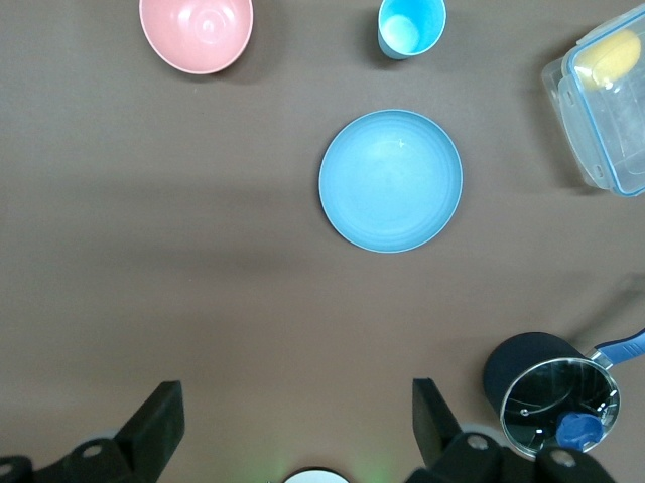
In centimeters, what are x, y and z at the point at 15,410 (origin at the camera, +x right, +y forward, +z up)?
(-51.9, 65.0, -28.1)

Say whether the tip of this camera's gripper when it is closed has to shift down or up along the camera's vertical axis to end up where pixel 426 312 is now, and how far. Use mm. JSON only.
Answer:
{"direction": "down", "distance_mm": 49}

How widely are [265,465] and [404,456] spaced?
0.794 ft

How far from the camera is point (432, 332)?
0.618 metres

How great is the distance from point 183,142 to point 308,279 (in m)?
0.268

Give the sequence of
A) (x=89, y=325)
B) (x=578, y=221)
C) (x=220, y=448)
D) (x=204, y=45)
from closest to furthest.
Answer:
(x=204, y=45) < (x=578, y=221) < (x=89, y=325) < (x=220, y=448)

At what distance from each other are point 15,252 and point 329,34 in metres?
0.561

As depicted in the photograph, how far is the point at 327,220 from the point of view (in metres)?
0.576

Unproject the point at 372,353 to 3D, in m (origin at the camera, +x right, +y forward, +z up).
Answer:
(0.076, 0.626, -0.178)

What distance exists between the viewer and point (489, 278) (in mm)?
598

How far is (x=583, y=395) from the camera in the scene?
1.845 feet

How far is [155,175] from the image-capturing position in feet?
1.835

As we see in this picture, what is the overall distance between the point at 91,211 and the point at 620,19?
734 mm

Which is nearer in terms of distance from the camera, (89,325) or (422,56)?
(422,56)

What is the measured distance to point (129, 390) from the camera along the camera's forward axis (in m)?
0.643

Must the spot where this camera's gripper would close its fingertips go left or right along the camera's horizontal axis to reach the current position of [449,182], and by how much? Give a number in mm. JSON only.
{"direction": "right", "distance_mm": 189}

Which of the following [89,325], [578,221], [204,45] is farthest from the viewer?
[89,325]

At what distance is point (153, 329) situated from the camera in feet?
2.022

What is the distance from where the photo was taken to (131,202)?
0.569 meters

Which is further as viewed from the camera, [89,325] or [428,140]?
[89,325]

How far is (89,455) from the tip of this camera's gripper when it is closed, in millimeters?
81

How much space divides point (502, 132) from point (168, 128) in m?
0.469

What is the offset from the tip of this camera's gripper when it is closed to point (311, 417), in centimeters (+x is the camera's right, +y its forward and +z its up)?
(-1.1, 48.9, -23.3)

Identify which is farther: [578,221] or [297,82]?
[578,221]

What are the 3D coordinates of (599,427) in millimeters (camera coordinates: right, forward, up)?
(387, 546, -260)

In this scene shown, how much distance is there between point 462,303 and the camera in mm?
607

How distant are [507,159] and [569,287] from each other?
0.746 ft
